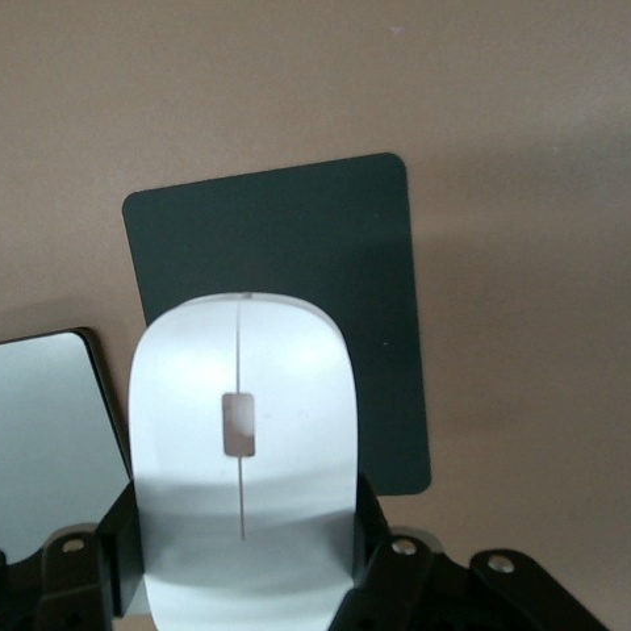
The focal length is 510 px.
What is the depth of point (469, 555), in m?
0.331
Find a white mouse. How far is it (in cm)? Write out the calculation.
Position in the image: (245, 410)
Endpoints: (133, 462), (355, 462)
Apparent span = 355 − 133 = 222 px
True span ≈ 5.6 cm
Distance = focal length × true span ÷ apparent span = 510 × 5.6 ÷ 222 = 12.9 cm
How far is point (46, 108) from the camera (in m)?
0.289
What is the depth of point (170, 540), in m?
0.134
